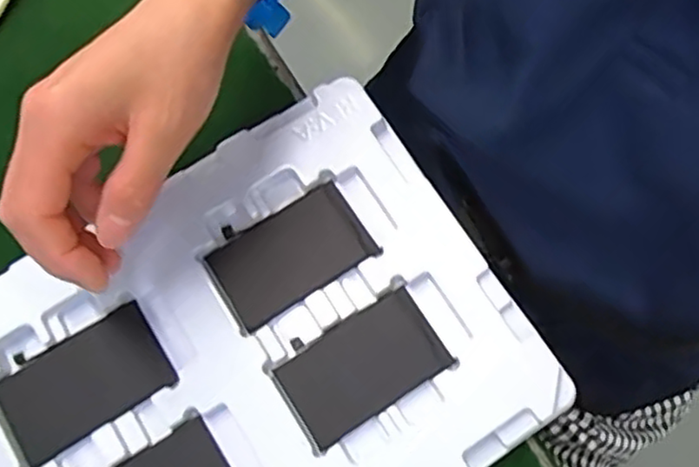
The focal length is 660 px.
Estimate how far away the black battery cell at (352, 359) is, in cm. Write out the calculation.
Opposite edges: (294, 411), (428, 322)
Physical span ≈ 8.3 cm
Span in the image = √((428 − 294)² + (411 − 322)²) = 161 px
Distance from the camera = focal length × physical span / span in the image = 660 × 8.3 / 161 = 34.0 cm
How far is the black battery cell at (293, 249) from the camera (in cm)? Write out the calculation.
Opposite edges: (222, 296), (354, 212)
Physical span ≈ 8.4 cm
Span in the image = √((354 − 222)² + (296 − 212)²) = 156 px
Distance from the camera = focal length × physical span / span in the image = 660 × 8.4 / 156 = 35.5 cm
